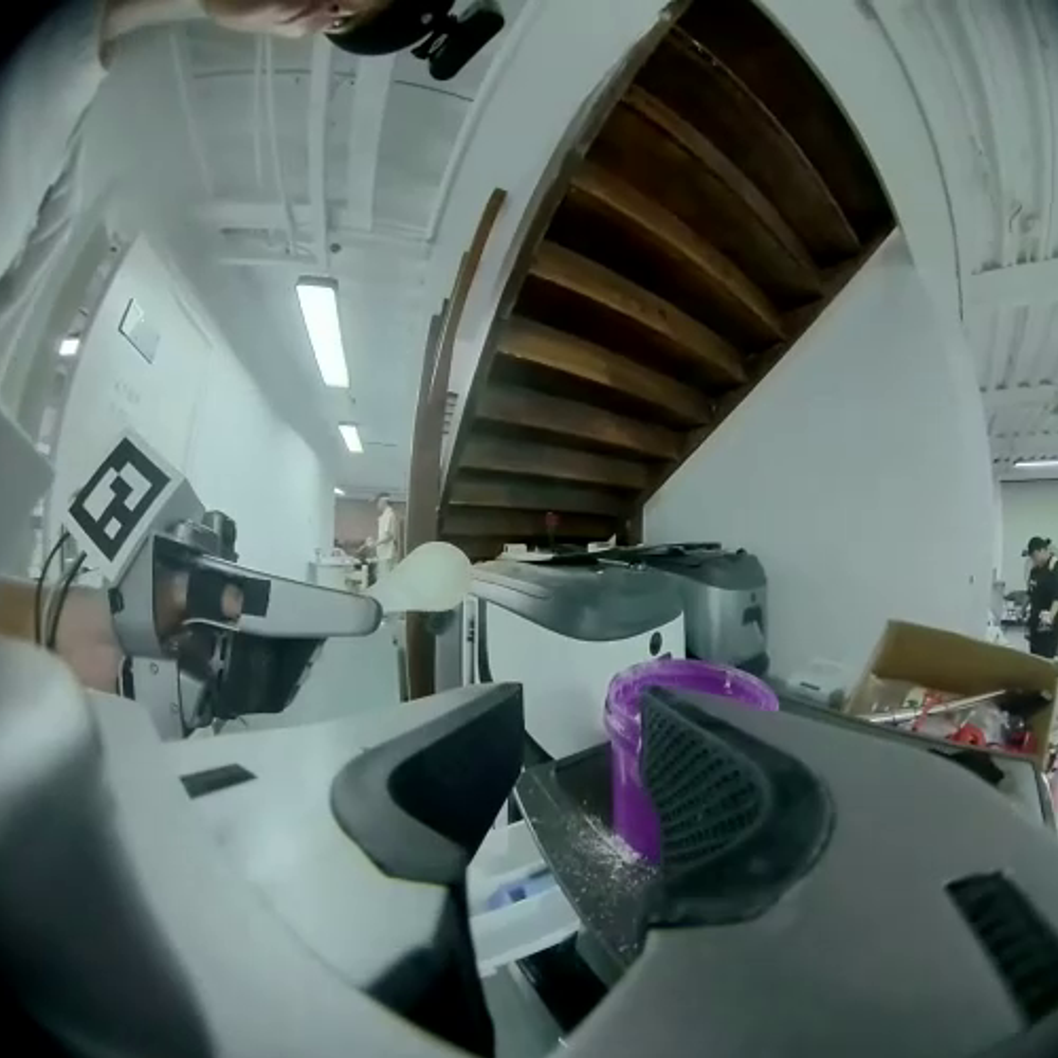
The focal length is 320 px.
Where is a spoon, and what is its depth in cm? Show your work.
Pixel: (424, 576)
Edge pixels: (376, 582), (471, 574)
Size in pixels = √((471 - 376)² + (582 - 574)²) = 95 px
True size ≈ 6.3 cm
Depth = focal length · true size / size in pixels = 320 · 6.3 / 95 = 21.2 cm
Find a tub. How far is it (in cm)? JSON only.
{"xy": [631, 792], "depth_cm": 25.0}
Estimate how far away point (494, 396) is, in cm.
119.1
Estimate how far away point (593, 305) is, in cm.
95.3
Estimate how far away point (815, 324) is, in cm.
110.9
